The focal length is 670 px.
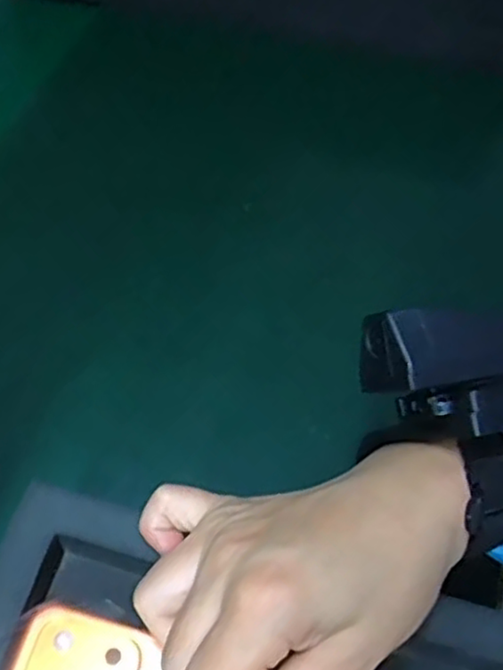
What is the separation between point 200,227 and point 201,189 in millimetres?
43

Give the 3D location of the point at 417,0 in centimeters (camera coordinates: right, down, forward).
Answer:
(12.1, -24.7, 52.0)

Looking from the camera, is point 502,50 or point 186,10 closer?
point 502,50

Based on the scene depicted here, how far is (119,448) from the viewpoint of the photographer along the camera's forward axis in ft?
1.204

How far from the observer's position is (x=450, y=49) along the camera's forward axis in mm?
536

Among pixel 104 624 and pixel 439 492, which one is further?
pixel 104 624

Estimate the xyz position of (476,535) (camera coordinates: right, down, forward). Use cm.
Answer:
(7.6, 6.8, 23.5)

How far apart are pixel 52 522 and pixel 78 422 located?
10.8 centimetres

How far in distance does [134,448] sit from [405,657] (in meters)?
0.172

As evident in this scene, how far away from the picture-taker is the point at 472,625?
26.0cm

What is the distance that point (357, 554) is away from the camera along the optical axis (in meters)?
0.220

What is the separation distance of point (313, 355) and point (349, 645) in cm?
19.6

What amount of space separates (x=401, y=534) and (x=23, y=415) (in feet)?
0.755

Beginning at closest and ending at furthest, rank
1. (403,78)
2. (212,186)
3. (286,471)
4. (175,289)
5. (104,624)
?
(104,624) < (286,471) < (175,289) < (212,186) < (403,78)

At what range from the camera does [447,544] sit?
0.232 m

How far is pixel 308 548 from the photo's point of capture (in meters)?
0.218

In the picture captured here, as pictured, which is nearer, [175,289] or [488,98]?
[175,289]

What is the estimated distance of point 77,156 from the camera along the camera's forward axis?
0.544 m

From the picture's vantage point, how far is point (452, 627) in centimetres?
25.9

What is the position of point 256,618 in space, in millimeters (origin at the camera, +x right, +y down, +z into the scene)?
(1, 87, 205)

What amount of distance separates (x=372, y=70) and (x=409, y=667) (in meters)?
0.468

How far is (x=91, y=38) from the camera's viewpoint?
0.620 m

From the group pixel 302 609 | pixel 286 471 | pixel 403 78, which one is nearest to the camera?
pixel 302 609
